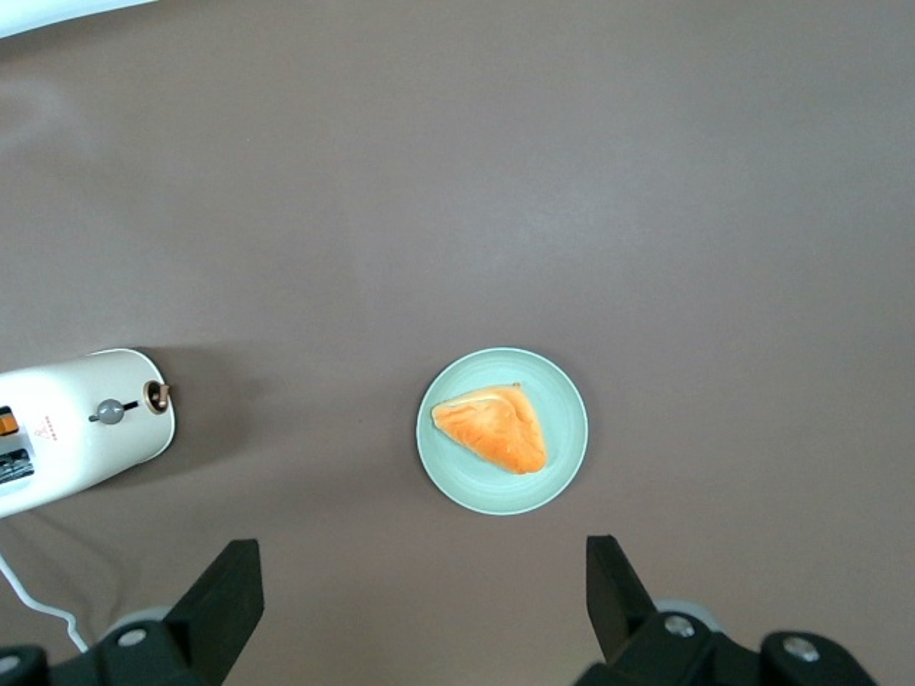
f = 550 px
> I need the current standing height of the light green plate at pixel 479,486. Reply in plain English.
Its top is 0.7 inches up.
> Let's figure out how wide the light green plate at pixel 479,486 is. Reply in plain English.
7.8 inches
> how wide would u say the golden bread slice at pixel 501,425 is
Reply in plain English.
It measures about 3.8 inches.
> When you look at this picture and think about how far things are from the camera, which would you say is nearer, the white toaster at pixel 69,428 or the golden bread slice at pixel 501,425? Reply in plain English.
Closer: the white toaster
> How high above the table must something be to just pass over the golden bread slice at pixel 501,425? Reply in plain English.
It reaches 1.8 inches.
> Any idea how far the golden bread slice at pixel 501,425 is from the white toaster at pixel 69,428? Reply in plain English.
roughly 16.6 inches
